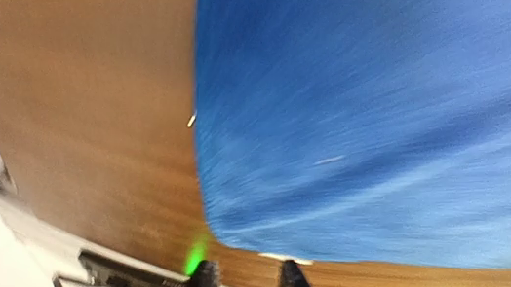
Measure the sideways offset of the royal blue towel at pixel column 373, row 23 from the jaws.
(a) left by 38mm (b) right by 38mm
(b)
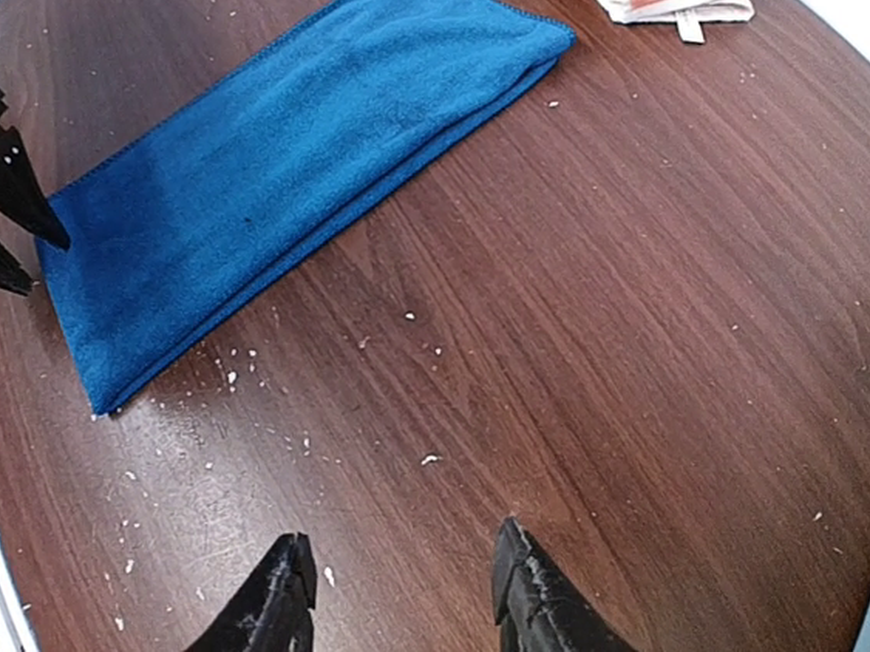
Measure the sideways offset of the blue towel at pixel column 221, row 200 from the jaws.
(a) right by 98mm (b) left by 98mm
(b)
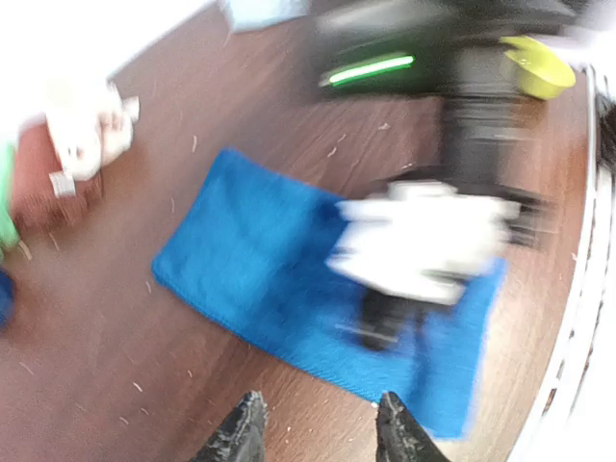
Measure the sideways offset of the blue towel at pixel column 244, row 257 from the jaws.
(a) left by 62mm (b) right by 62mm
(a)
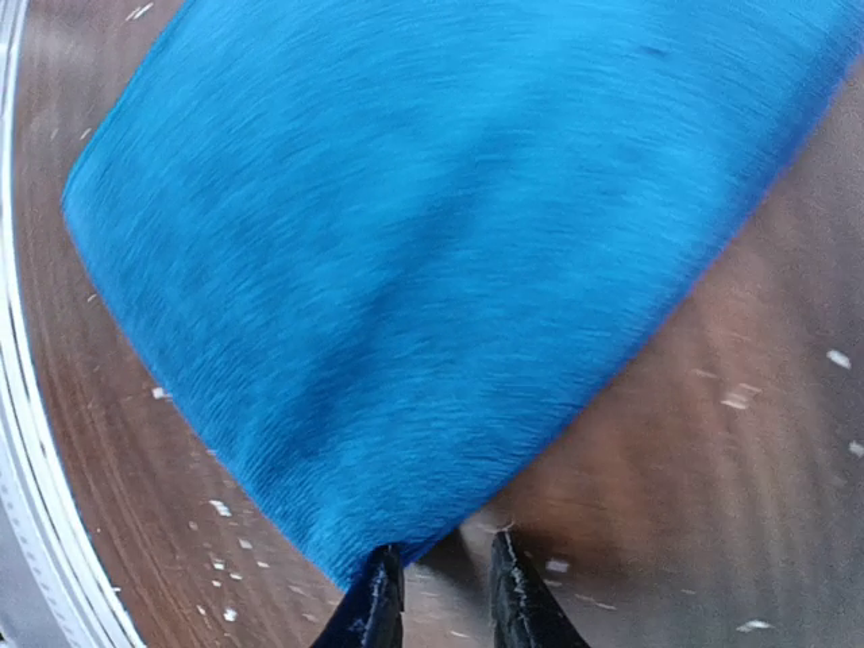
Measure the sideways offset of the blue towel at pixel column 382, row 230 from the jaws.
Left by 13mm.
